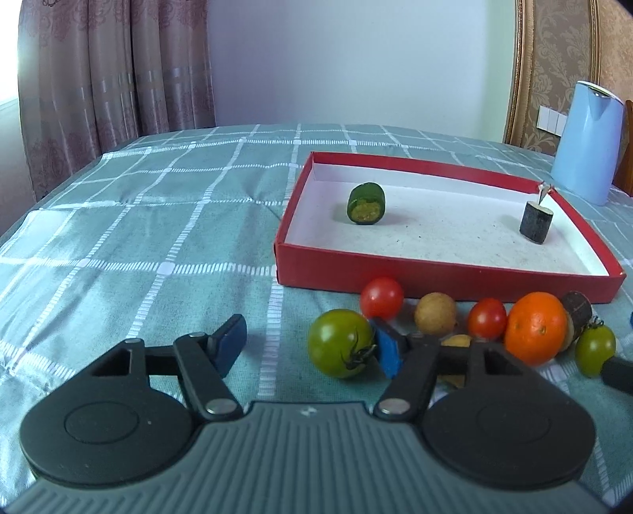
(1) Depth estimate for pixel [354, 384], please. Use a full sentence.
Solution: The distance between the lens and pixel [354, 384] is 13.7 cm.
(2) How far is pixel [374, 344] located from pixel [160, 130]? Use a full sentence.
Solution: The vector from pixel [374, 344] to pixel [160, 130] has a length of 103.0 cm.
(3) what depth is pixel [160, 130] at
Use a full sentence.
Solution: The distance from the camera to pixel [160, 130] is 87.3 cm.
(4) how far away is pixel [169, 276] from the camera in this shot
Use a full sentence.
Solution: Along the camera's viewing axis, pixel [169, 276] is 20.0 cm out.
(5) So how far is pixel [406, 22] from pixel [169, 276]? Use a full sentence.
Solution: Pixel [169, 276] lies at a distance from pixel [406, 22] of about 113.6 cm.
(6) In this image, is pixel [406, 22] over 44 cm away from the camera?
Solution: Yes
